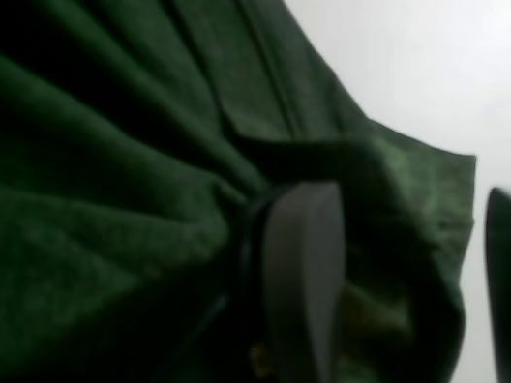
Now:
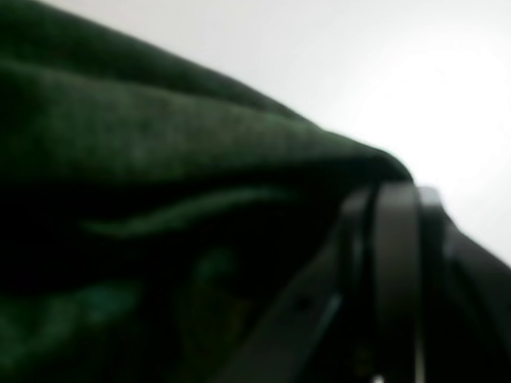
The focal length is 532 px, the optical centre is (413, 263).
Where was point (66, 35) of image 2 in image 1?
out of view
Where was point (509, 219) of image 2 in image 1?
out of view
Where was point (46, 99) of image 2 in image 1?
out of view
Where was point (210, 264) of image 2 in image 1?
out of view
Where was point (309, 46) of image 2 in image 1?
out of view
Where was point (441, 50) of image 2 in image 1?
out of view
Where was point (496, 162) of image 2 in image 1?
out of view
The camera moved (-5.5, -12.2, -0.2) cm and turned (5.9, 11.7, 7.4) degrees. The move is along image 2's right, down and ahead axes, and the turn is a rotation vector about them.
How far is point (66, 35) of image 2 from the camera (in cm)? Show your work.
Same point in image 1: out of view, so can't triangulate
Depth ≈ 11.0 cm
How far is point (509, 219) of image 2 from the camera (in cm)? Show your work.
Same point in image 1: out of view, so can't triangulate
Depth ≈ 19.7 cm
